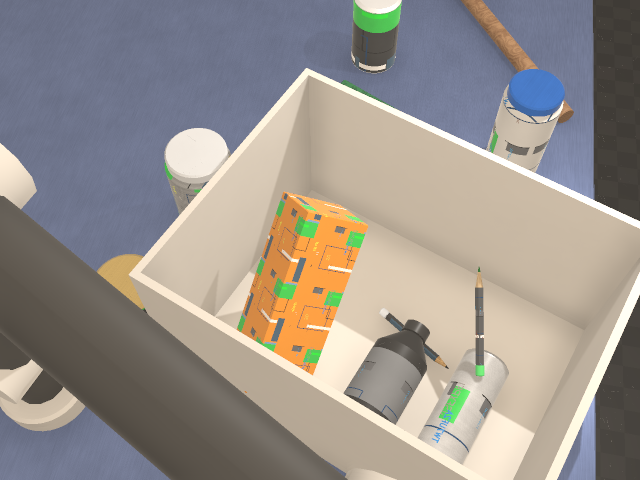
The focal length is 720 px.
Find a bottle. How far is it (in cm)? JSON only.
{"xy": [391, 372], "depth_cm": 76.8}
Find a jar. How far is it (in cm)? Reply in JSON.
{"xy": [527, 117], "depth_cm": 86.2}
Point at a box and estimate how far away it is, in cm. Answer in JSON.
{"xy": [302, 278], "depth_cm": 72.8}
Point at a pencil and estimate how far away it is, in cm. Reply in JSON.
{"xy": [479, 325], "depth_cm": 76.9}
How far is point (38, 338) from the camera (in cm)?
37.5
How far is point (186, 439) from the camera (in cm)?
35.9
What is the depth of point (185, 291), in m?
0.764
